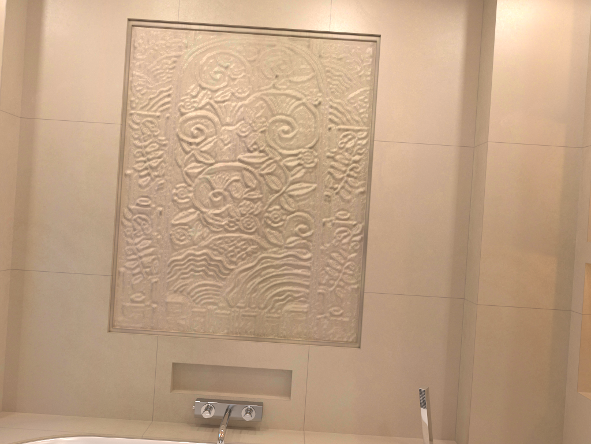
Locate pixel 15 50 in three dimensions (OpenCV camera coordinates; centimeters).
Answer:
(-114, -70, 209)

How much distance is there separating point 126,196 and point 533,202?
1.67 metres

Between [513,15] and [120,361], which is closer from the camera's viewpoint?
[513,15]

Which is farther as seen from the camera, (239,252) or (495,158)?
(239,252)

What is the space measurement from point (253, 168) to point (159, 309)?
2.38ft

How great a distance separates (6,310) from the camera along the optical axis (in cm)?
215

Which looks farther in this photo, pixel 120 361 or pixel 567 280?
pixel 120 361

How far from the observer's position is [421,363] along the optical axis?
216 cm

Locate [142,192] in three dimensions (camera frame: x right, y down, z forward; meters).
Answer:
(-0.65, -0.12, 2.19)

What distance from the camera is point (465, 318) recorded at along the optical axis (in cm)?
213

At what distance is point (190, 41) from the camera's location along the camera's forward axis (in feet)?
7.16

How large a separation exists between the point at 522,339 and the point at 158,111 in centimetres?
176

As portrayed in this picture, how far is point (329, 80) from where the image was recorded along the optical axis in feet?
7.17

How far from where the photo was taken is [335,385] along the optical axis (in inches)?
85.0

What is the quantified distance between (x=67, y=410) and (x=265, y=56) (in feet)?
5.63

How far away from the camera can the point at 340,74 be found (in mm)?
2179

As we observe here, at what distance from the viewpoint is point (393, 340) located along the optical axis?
2.16 metres

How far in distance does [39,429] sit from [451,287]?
176 cm

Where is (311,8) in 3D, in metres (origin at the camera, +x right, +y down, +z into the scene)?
(0.07, -0.90, 2.16)

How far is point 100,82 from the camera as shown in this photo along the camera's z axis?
2.16 metres

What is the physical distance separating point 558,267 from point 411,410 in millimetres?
835
